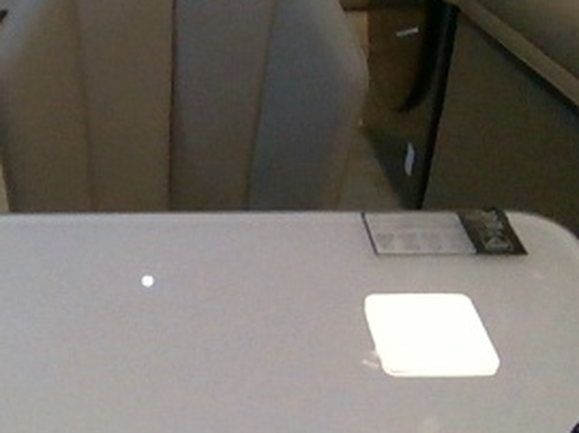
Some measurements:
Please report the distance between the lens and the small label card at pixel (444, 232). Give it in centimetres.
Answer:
85 centimetres from the camera.
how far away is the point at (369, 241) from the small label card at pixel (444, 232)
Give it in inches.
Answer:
That's roughly 3 inches.
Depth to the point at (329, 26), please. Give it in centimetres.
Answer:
Roughly 97 centimetres.
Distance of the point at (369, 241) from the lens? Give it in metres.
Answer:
It's 0.83 metres away.
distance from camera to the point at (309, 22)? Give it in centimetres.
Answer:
Depth: 98 centimetres.
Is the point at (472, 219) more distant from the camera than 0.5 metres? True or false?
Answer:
true
